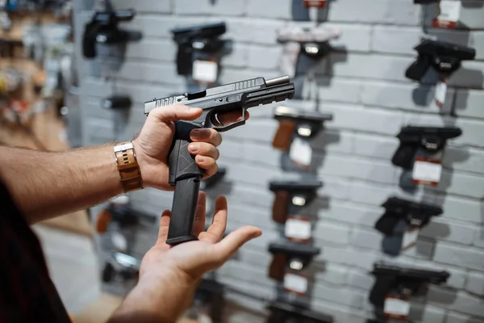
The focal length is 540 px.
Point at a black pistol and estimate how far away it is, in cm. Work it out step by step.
Pixel: (209, 119)
Endpoints: (167, 242), (256, 77)
Span in the image = √((256 − 167)² + (242 − 77)²) = 187 px
Real span ≈ 23.7 cm
Distance from the camera = focal length × real span / span in the image = 540 × 23.7 / 187 = 68.4 cm
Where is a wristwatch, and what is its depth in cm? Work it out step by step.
Pixel: (128, 166)
Endpoints: (123, 143), (134, 190)
Span in the image = √((134 − 123)² + (190 − 143)²) = 48 px
Real span ≈ 6.5 cm
Distance from the camera = focal length × real span / span in the image = 540 × 6.5 / 48 = 73.1 cm
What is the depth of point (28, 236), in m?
0.530
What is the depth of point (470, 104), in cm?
80.6
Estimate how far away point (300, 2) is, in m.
0.861
